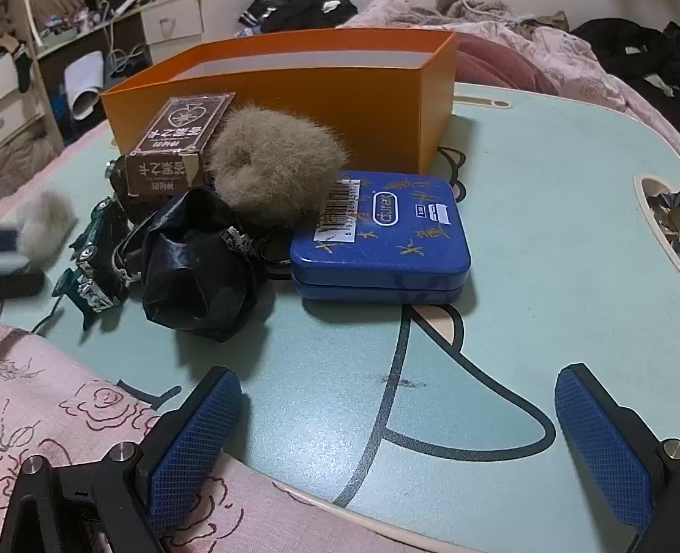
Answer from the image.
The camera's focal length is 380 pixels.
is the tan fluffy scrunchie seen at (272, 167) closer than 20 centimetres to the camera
yes
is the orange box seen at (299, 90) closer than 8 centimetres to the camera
no
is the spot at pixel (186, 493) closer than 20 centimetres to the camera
yes
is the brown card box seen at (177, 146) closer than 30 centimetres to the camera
yes
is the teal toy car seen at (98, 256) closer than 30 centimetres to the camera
yes
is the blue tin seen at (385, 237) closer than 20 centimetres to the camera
yes
